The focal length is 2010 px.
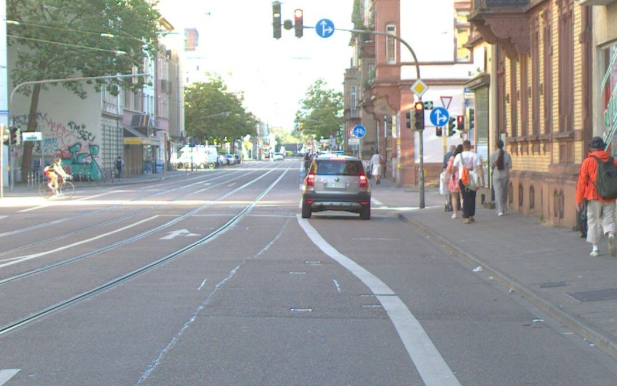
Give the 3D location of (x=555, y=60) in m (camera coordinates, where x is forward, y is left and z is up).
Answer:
(44.37, -5.47, 2.93)

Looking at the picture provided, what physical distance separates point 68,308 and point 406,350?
526 centimetres

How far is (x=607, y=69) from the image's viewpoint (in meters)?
35.3

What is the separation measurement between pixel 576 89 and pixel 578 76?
277mm

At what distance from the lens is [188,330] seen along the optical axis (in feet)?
57.3

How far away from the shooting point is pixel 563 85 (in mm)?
42308

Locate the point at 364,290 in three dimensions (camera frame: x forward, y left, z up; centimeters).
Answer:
(2279, -64, -111)

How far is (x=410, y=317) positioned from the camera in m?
19.4

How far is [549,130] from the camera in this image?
4386cm

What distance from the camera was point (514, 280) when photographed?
24.9 meters

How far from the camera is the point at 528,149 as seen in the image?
46052mm

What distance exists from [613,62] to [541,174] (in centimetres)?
1082

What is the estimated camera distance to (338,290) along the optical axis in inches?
895

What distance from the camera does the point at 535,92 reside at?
154ft

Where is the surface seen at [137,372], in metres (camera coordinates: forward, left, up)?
(14.32, 1.22, -1.27)

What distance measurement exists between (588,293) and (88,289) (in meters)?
5.77
